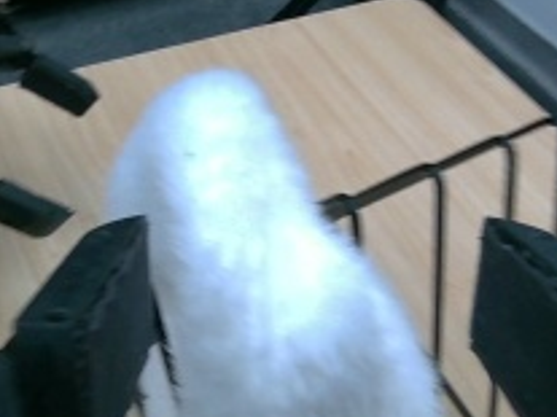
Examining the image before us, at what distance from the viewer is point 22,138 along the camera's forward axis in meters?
0.408

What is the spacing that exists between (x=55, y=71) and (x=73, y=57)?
1132 millimetres

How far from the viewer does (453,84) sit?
1.642 ft

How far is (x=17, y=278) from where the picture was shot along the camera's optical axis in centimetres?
33.9

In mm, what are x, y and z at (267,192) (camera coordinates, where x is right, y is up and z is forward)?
(-3, 4, 135)

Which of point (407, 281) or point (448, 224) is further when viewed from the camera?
point (448, 224)

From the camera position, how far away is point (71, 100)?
1.116ft

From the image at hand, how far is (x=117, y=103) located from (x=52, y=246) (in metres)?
0.134

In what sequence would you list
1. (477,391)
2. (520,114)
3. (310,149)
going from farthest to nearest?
(520,114) > (310,149) > (477,391)

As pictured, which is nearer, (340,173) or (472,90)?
(340,173)

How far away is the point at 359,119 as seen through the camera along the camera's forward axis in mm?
459

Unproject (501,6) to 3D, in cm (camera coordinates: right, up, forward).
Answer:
(59.0, 53.4, 157.0)

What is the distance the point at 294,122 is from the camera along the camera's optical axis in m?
0.449

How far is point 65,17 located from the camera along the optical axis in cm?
145.8

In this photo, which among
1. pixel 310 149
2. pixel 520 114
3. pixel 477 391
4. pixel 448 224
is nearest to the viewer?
pixel 477 391

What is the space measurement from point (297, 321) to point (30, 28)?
1.505 metres

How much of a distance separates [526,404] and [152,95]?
1.332 ft

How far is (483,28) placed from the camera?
64.12 inches

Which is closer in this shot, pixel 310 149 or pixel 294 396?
pixel 294 396

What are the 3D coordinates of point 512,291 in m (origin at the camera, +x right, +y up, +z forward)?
(0.035, -0.012, 0.088)

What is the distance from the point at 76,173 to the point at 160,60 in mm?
133

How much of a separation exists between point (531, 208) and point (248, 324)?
356 millimetres

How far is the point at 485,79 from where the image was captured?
509mm
